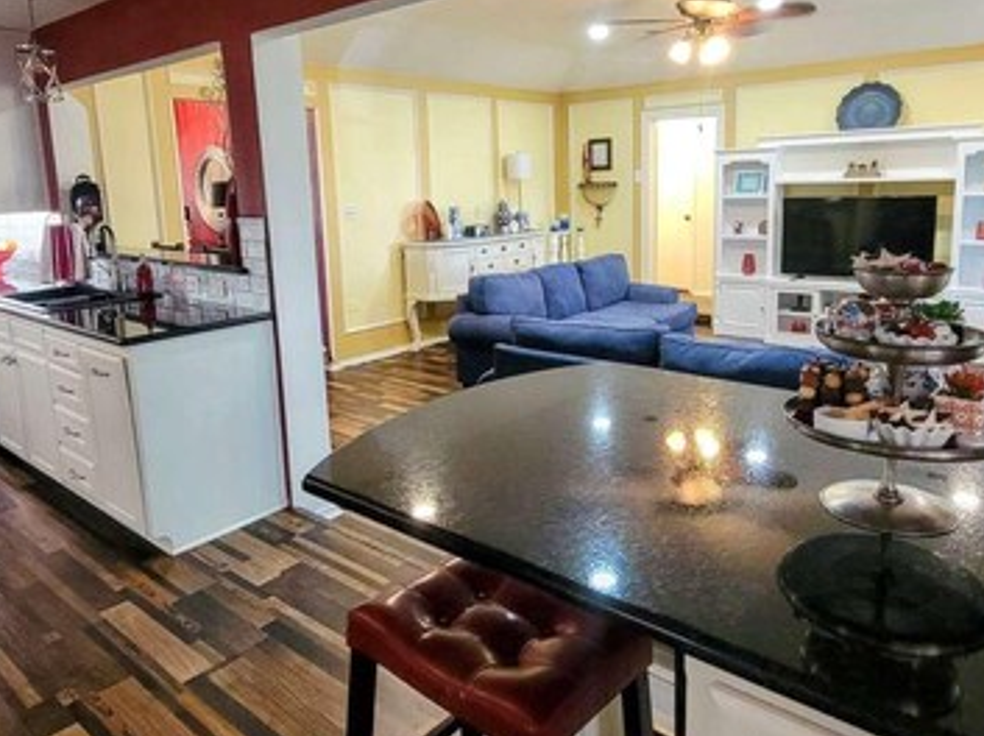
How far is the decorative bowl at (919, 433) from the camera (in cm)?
96.8
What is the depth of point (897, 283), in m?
1.100
